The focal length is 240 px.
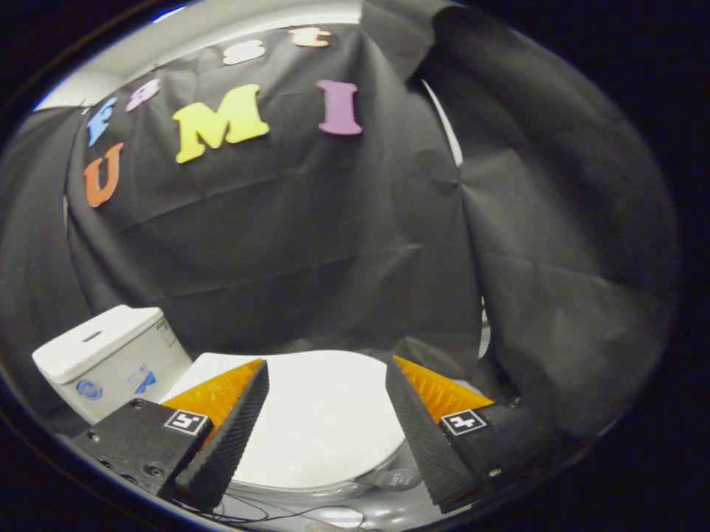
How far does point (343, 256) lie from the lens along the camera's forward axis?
94.3cm

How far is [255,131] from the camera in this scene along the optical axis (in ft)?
2.298

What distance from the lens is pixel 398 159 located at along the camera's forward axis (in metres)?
0.801

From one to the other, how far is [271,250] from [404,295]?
22.64 inches

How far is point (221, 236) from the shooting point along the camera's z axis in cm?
82.6

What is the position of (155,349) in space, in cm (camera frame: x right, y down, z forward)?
(-42.5, 21.1, 34.5)

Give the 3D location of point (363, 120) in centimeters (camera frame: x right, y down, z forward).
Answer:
(5.0, -65.2, 76.7)

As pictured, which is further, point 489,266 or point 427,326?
point 427,326

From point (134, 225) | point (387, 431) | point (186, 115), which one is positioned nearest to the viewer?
point (387, 431)

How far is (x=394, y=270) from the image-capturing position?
0.953 metres

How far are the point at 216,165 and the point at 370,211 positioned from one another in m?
0.642

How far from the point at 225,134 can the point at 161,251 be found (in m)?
0.634

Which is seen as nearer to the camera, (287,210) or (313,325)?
(287,210)

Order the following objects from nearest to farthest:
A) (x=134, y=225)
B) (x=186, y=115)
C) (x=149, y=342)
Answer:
(x=149, y=342) → (x=186, y=115) → (x=134, y=225)

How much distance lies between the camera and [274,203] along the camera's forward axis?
0.824 metres

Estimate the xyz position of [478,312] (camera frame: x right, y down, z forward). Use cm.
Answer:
(50.8, 21.1, 86.4)

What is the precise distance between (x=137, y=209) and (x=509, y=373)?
1.669m

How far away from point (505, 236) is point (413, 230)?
1.220 ft

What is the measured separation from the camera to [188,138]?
643 millimetres

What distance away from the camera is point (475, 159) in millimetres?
606

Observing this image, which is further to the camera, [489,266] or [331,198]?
[331,198]

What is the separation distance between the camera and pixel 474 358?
872 millimetres

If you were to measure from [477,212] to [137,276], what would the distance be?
1481mm
